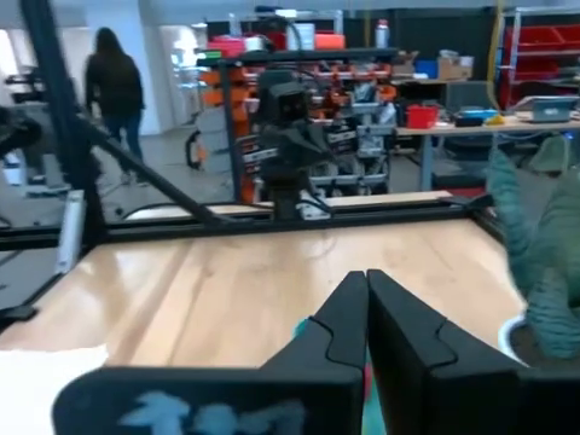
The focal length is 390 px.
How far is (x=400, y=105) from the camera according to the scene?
2365 millimetres

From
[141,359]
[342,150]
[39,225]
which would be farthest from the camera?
[39,225]

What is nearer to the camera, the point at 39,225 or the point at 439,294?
the point at 439,294

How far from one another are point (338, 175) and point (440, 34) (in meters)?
2.33

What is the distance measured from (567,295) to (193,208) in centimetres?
63.3

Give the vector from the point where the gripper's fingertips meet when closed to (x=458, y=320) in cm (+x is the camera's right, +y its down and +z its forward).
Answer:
(18.3, 10.5, 34.6)

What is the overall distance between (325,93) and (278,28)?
1322mm

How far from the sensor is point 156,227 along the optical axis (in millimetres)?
781

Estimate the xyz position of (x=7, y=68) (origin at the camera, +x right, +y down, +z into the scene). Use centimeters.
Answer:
(-291.5, -155.2, 433.7)

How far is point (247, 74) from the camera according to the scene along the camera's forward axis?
8.196 feet

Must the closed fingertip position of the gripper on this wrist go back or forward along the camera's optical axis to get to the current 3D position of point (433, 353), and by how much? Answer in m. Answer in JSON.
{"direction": "back", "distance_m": 0.048}

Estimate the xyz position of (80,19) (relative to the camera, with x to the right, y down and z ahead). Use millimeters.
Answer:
(-2553, -2425, 5036)

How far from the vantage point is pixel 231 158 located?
2.77m

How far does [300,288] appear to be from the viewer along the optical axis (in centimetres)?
56.0

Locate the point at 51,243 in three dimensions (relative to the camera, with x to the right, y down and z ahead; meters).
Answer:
(-0.447, 0.049, 0.778)

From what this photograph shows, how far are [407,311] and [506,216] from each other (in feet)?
0.90

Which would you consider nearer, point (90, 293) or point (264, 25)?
point (90, 293)

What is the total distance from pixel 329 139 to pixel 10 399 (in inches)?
18.36

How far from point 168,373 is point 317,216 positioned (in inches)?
29.00

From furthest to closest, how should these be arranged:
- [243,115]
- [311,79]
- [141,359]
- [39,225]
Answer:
[243,115], [311,79], [39,225], [141,359]

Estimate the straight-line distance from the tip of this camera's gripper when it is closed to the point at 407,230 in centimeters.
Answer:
64.1

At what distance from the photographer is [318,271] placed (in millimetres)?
601

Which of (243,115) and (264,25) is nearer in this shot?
(243,115)

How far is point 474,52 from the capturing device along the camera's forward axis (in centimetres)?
363.6

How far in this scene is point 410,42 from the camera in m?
3.69

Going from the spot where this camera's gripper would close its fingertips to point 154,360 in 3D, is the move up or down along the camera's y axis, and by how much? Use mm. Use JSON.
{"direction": "down", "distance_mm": 139}

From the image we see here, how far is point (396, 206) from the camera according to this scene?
0.80 metres
